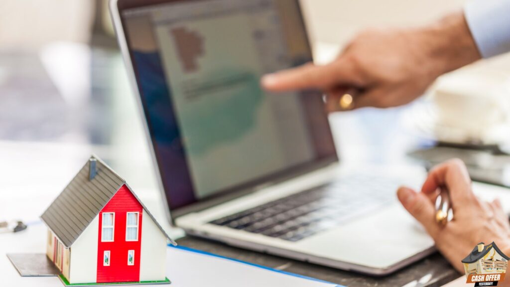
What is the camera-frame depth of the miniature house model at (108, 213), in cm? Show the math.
Opposite edges: (46, 244), (176, 244)
Physical span parallel to the image plane ≈ 9.6 cm
Span in the image = 176 - 46 = 130 px
Focal length ≈ 1300 px
Distance = focal length * physical span / span in the image = 1300 * 9.6 / 130 = 96.0 cm
